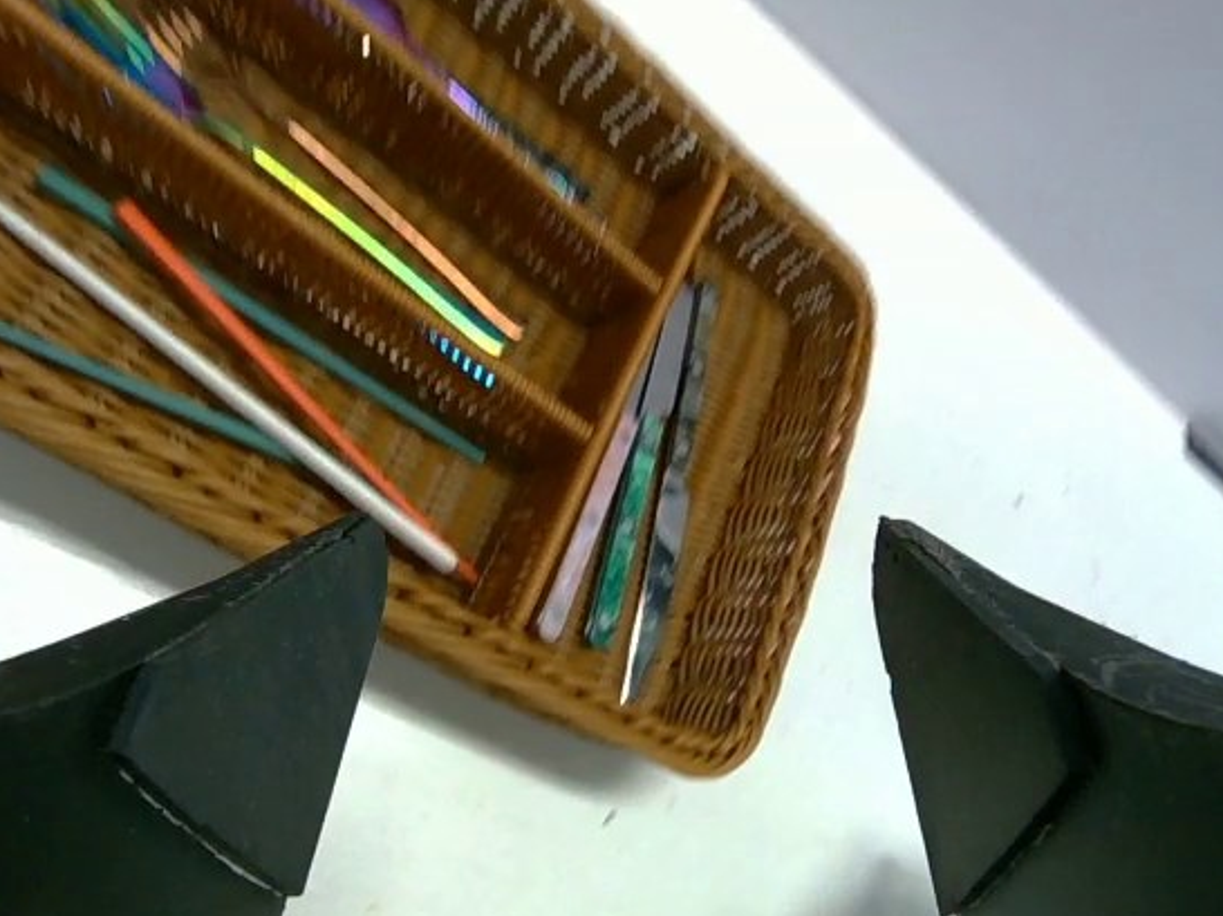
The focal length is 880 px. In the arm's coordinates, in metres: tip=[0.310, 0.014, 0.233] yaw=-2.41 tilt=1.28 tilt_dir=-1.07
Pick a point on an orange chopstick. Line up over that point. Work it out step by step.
Orange chopstick: pixel (128, 213)
Where the gripper would land: (265, 633)
Error right in the image ≈ -0.071 m
Error up in the image ≈ 0.138 m
Image right, in the arm's axes = (cos(yaw), sin(yaw)) = (cos(-2.41), sin(-2.41)) = (-0.744, -0.668)
Image up, in the arm's axes = (-sin(yaw), cos(yaw)) = (0.668, -0.744)
Move = error right × image right + error up × image up = -0.071 × (-0.744, -0.668) + 0.138 × (0.668, -0.744) = (0.145, -0.055) m
New position = tip + move = (0.310, 0.014) + (0.145, -0.055) = (0.455, -0.041) m
Distance to move = √(0.145² + (-0.055)²) = 0.155 m
Lined up before moving (within 0.02 m)? 0.155 ≥ 0.02, so no
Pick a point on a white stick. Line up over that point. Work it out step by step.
White stick: pixel (357, 493)
Where the gripper would land: (265, 633)
Error right in the image ≈ 0.023 m
Error up in the image ≈ 0.053 m
Image right, in the arm's axes = (cos(yaw), sin(yaw)) = (cos(-2.41), sin(-2.41)) = (-0.744, -0.668)
Image up, in the arm's axes = (-sin(yaw), cos(yaw)) = (0.668, -0.744)
Move = error right × image right + error up × image up = 0.023 × (-0.744, -0.668) + 0.053 × (0.668, -0.744) = (0.018, -0.055) m
New position = tip + move = (0.310, 0.014) + (0.018, -0.055) = (0.328, -0.041) m
Distance to move = √(0.018² + (-0.055)²) = 0.058 m
Lined up before moving (within 0.02 m)? 0.058 ≥ 0.02, so no
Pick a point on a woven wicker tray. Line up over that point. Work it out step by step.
Woven wicker tray: pixel (587, 272)
Where the gripper would land: (265, 633)
Error right in the image ≈ 0.110 m
Error up in the image ≈ 0.169 m
Image right, in the arm's axes = (cos(yaw), sin(yaw)) = (cos(-2.41), sin(-2.41)) = (-0.744, -0.668)
Image up, in the arm's axes = (-sin(yaw), cos(yaw)) = (0.668, -0.744)
Move = error right × image right + error up × image up = 0.110 × (-0.744, -0.668) + 0.169 × (0.668, -0.744) = (0.031, -0.199) m
New position = tip + move = (0.310, 0.014) + (0.031, -0.199) = (0.341, -0.185) m
Distance to move = √(0.031² + (-0.199)²) = 0.201 m
Lined up before moving (within 0.02 m)? 0.201 ≥ 0.02, so no
